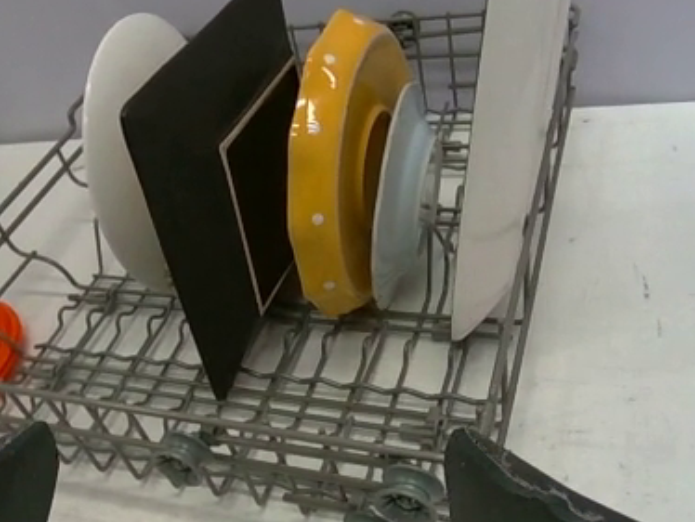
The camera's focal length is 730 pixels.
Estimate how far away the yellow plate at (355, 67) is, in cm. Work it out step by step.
Physical span ≈ 16.9 cm
Edges: (314, 303), (365, 19)
Span in pixels = √((365 - 314)² + (303 - 19)²) = 289 px
Distance = focal length × physical span / span in pixels = 730 × 16.9 / 289 = 42.7 cm
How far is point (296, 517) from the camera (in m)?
0.430
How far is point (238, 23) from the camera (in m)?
0.428
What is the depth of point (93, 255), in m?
0.668
